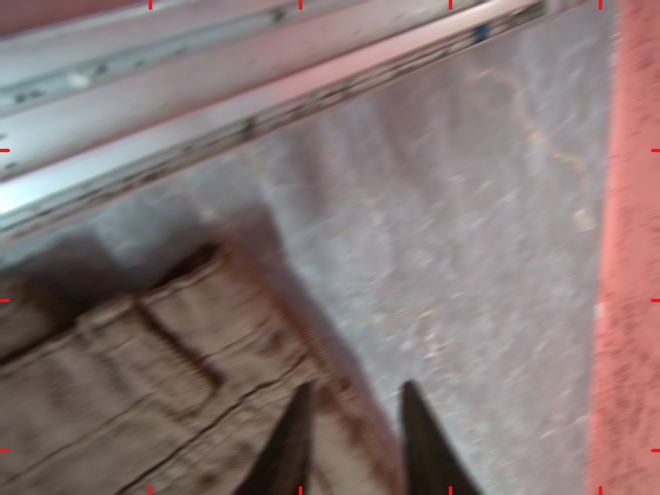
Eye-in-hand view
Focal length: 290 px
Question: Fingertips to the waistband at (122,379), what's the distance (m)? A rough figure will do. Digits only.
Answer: 0.08

